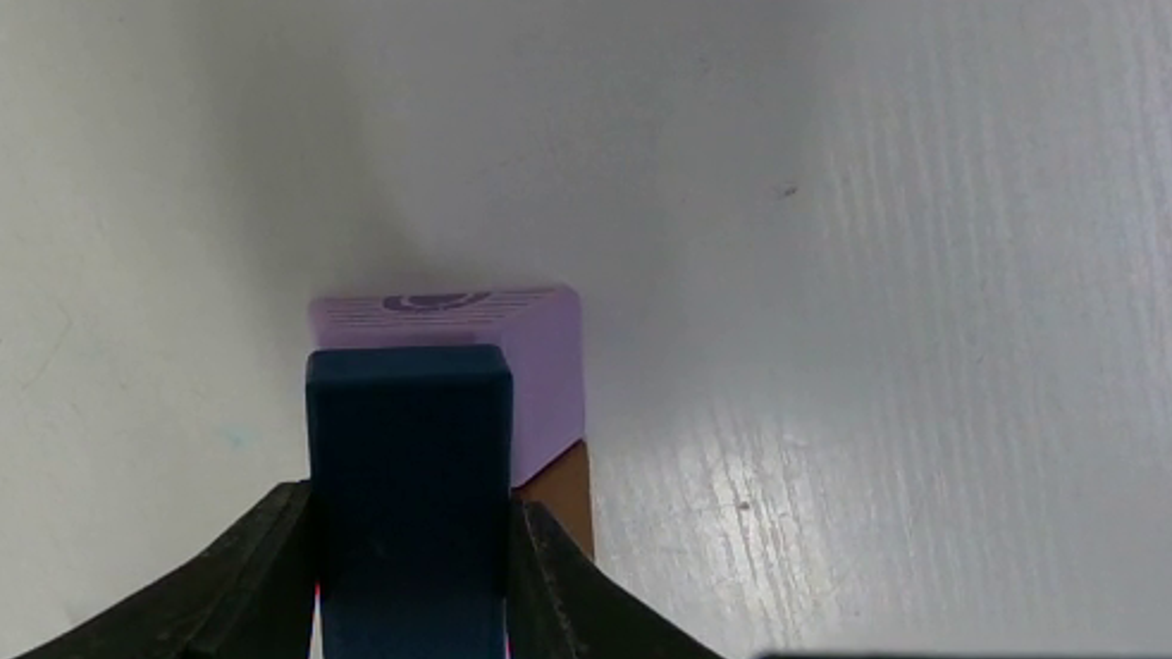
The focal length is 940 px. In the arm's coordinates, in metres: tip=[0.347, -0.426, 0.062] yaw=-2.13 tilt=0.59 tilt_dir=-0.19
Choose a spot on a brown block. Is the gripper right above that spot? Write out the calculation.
Brown block: pixel (562, 485)
Going straight down, the gripper lands at: (410, 516)
Error right in the image ≈ 0.021 m
Error up in the image ≈ -0.005 m (measured parallel to the ground, though from here the point appears above the landing spot)
Image right, in the arm's axes = (cos(yaw), sin(yaw)) = (cos(-2.13), sin(-2.13)) = (-0.531, -0.848)
Image up, in the arm's axes = (-sin(yaw), cos(yaw)) = (0.848, -0.531)
Move = error right × image right + error up × image up = 0.021 × (-0.531, -0.848) + (-0.005) × (0.848, -0.531) = (-0.015, -0.015) m
Target = tip + move = (0.347, -0.426) + (-0.015, -0.015) = (0.332, -0.441) m
Length of the move = √((-0.015)² + (-0.015)²) = 0.021 m
Lined up (within 0.02 m)? 0.021 ≥ 0.02, so no
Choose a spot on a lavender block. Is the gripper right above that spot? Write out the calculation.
Lavender block: pixel (531, 321)
Going straight down, the gripper lands at: (410, 516)
Error right in the image ≈ 0.014 m
Error up in the image ≈ 0.027 m
Image right, in the arm's axes = (cos(yaw), sin(yaw)) = (cos(-2.13), sin(-2.13)) = (-0.531, -0.848)
Image up, in the arm's axes = (-sin(yaw), cos(yaw)) = (0.848, -0.531)
Move = error right × image right + error up × image up = 0.014 × (-0.531, -0.848) + 0.027 × (0.848, -0.531) = (0.015, -0.026) m
Target = tip + move = (0.347, -0.426) + (0.015, -0.026) = (0.362, -0.452) m
Length of the move = √(0.015² + (-0.026)²) = 0.030 m
Lined up (within 0.02 m)? 0.030 ≥ 0.02, so no
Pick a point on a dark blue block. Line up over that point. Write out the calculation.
Dark blue block: pixel (409, 421)
Going straight down, the gripper lands at: (410, 516)
Error right in the image ≈ 0.002 m
Error up in the image ≈ 0.019 m
Image right, in the arm's axes = (cos(yaw), sin(yaw)) = (cos(-2.13), sin(-2.13)) = (-0.531, -0.848)
Image up, in the arm's axes = (-sin(yaw), cos(yaw)) = (0.848, -0.531)
Move = error right × image right + error up × image up = 0.002 × (-0.531, -0.848) + 0.019 × (0.848, -0.531) = (0.015, -0.012) m
Target = tip + move = (0.347, -0.426) + (0.015, -0.012) = (0.362, -0.438) m
Length of the move = √(0.015² + (-0.012)²) = 0.019 m
Lined up before moving (within 0.02 m)? 0.019 < 0.02, so yes
